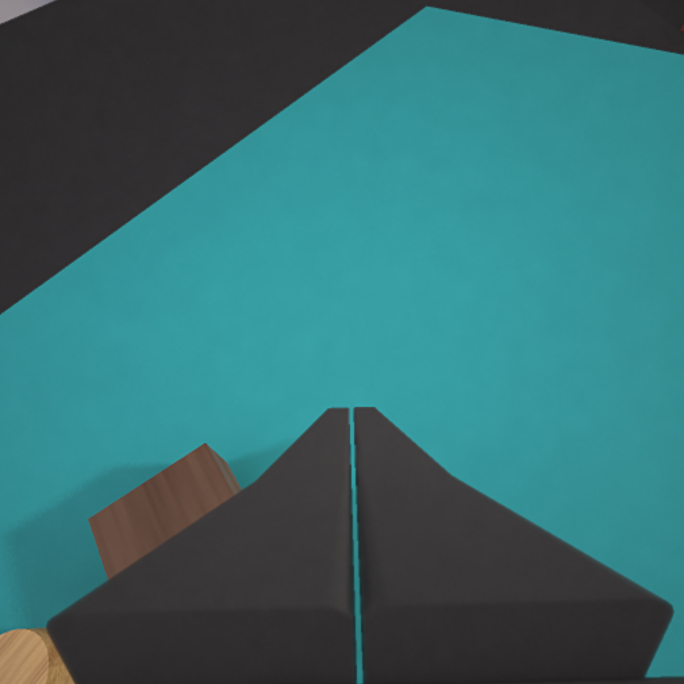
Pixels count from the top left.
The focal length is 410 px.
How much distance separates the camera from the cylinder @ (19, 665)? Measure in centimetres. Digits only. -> 13.3
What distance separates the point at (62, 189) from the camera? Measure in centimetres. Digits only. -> 198.7
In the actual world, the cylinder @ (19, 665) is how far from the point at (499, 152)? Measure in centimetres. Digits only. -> 38.2
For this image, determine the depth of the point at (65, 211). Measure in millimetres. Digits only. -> 1892
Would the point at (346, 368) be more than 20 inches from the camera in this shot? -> No.
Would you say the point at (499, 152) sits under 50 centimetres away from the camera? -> Yes.
